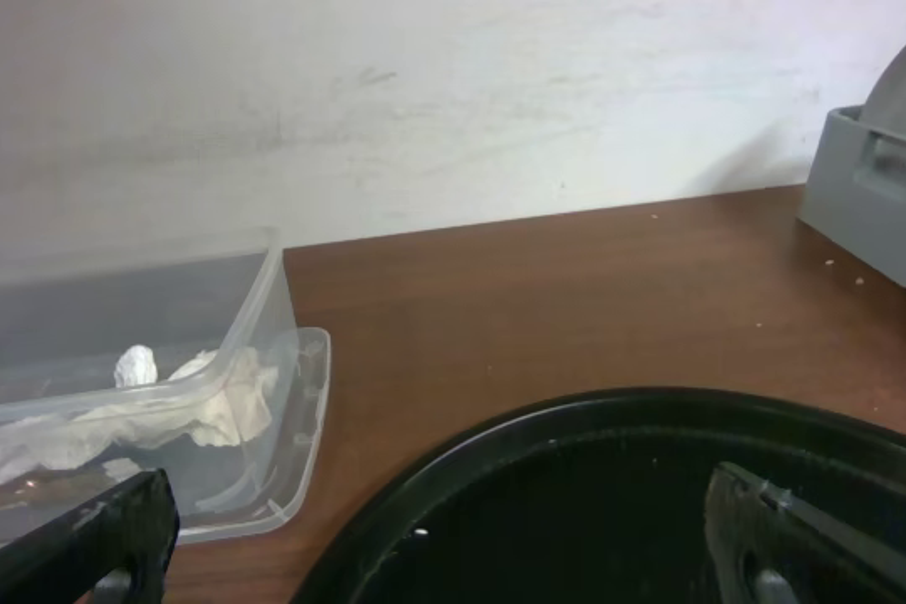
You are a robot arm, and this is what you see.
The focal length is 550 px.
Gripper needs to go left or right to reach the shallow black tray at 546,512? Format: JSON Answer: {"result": "right"}
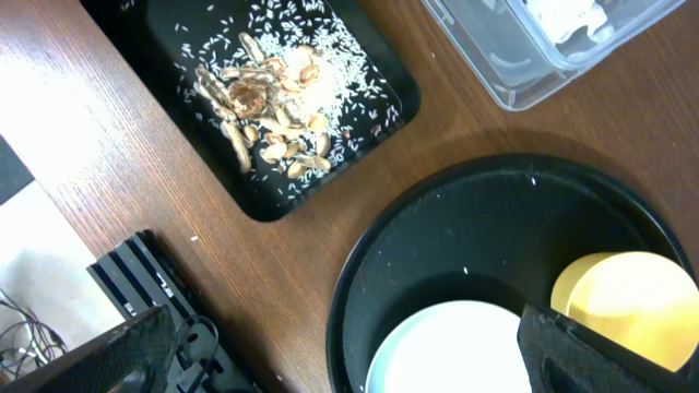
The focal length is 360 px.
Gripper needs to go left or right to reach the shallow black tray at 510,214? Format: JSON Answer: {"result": "right"}
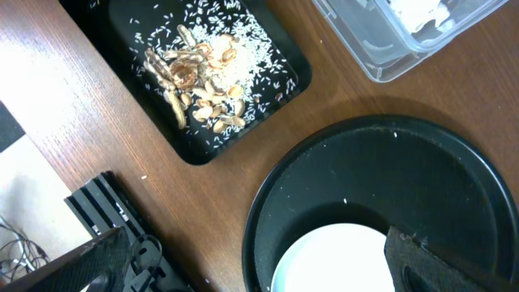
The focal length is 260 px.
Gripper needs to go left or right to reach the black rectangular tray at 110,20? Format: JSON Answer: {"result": "left"}
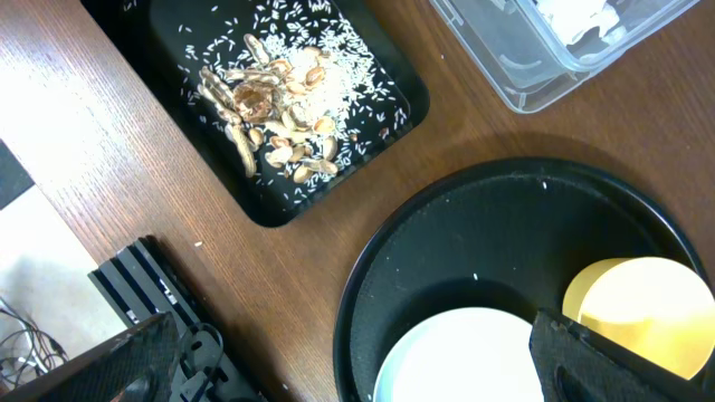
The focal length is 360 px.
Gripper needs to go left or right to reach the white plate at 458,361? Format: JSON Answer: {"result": "right"}
